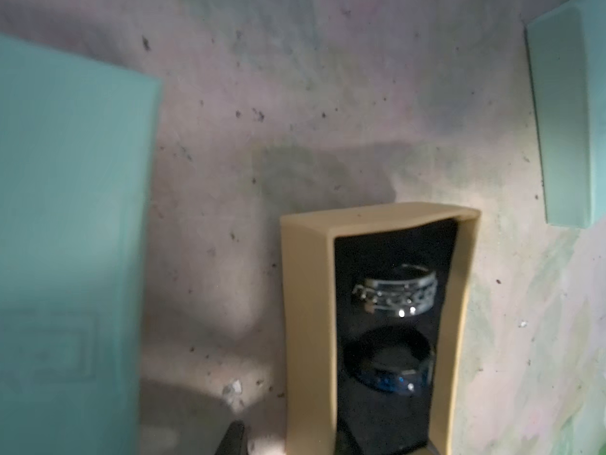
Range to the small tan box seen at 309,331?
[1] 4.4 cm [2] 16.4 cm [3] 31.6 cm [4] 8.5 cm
[4]
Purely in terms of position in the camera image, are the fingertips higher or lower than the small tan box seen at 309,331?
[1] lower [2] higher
[1]
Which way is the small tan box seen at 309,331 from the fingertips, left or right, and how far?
Right by 0.6 cm
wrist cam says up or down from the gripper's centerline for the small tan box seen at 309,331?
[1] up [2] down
[1]
